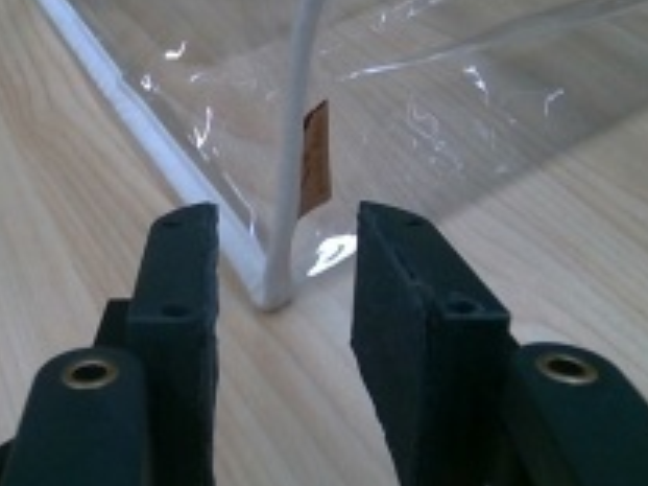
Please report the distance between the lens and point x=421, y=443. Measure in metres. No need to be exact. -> About 0.08 metres
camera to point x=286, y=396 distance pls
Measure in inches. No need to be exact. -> About 7 inches
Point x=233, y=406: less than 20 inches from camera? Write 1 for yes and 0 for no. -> 1
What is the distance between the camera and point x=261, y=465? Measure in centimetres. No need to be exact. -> About 18 centimetres
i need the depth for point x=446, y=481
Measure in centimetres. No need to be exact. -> About 8 centimetres
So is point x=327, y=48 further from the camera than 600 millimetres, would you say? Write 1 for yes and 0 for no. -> 0
